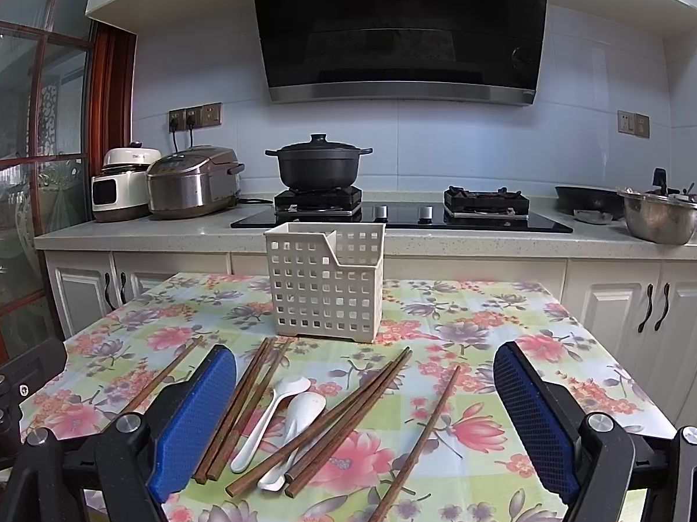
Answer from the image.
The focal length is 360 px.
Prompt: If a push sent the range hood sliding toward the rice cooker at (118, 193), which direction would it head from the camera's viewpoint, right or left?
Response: Left

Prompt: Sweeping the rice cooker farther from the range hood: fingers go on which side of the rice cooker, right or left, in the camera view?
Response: Right

